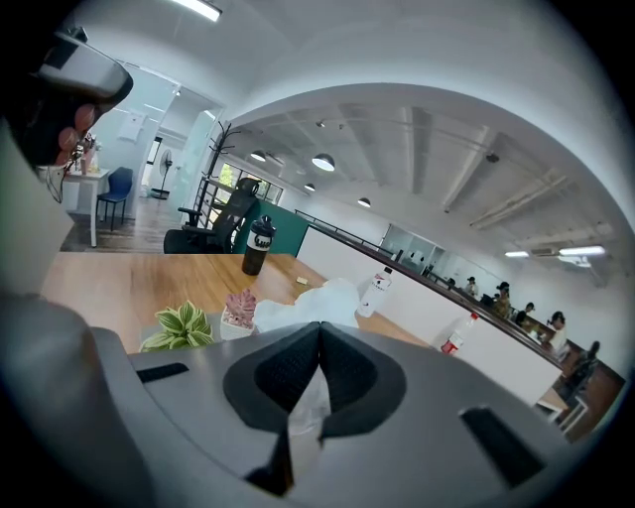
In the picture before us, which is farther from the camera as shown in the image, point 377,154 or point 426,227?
point 426,227

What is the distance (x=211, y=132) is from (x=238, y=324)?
11.423 ft

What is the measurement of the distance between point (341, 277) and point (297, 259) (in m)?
0.300

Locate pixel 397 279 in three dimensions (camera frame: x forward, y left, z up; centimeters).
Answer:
(62.0, -35.7, -13.2)

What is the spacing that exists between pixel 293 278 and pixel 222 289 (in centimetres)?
31.3

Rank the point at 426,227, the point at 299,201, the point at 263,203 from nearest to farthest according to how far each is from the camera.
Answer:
1. the point at 263,203
2. the point at 426,227
3. the point at 299,201

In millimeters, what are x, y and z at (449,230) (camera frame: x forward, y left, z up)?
(4749, -5212, 769)

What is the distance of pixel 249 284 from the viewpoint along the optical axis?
47.3 centimetres

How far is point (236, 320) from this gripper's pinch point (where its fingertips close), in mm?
164

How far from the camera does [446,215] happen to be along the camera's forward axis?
4.742m

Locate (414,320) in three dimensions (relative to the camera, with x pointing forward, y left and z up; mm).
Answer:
(572, -436, -322)

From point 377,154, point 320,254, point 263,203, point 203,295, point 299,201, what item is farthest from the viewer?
point 299,201

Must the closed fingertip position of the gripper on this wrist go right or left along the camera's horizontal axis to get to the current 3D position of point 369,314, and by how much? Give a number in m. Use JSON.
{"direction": "right", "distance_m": 0.222}

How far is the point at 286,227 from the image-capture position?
1062 millimetres

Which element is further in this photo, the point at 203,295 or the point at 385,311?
the point at 385,311

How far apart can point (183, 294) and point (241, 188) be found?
4.318ft

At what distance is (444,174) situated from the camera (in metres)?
3.203

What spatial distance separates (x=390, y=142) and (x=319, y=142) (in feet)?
7.176

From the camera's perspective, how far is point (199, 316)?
0.527 ft

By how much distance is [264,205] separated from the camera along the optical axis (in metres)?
1.159

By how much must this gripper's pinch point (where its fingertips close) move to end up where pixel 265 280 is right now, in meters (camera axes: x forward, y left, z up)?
(0.435, 0.193, -0.062)

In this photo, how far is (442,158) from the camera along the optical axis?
8.883 ft

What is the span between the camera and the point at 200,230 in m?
0.894

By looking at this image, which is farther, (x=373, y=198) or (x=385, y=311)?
(x=373, y=198)

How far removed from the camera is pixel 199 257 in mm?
464

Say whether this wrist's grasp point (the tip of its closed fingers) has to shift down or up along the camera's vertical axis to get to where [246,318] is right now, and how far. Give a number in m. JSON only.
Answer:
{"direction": "down", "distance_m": 0.059}
